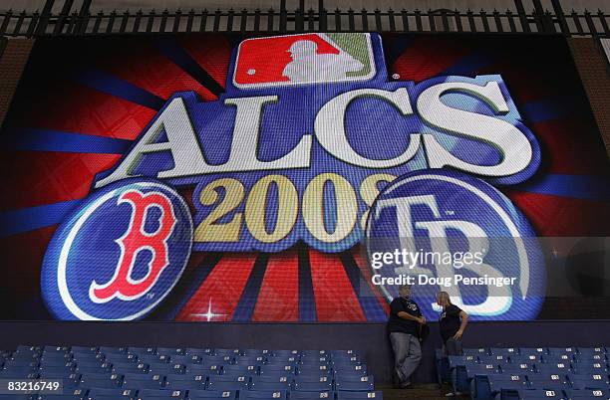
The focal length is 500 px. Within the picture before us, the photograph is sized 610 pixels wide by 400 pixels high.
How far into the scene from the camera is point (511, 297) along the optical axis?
610cm

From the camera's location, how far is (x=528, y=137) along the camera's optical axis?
23.5ft

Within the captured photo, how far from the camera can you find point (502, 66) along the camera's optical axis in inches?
311

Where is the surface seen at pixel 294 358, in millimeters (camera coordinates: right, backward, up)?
(-107, -5074, -1629)

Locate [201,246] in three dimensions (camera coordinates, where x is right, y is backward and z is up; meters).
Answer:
(-1.36, -6.54, -0.61)

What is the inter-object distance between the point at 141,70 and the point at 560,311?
7.06m

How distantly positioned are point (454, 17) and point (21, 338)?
9169 millimetres

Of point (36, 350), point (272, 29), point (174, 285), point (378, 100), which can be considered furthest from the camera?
point (272, 29)

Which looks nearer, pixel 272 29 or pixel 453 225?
pixel 453 225

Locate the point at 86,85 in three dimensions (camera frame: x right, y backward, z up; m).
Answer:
(-3.50, -7.91, 1.84)

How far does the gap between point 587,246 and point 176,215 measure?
17.8 feet

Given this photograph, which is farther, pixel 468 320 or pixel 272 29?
pixel 272 29

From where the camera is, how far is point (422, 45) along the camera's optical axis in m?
8.22

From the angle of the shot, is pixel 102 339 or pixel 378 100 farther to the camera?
pixel 378 100

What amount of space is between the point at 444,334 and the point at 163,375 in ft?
9.74

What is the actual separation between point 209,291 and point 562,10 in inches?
342

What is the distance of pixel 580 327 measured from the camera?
598 cm

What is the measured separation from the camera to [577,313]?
602 centimetres

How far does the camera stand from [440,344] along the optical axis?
5.85 metres

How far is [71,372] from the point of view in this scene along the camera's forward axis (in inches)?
156

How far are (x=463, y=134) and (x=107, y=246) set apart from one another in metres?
5.24

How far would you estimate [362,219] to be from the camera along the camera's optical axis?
6.62 m

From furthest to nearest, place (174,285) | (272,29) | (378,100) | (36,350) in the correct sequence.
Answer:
1. (272,29)
2. (378,100)
3. (174,285)
4. (36,350)
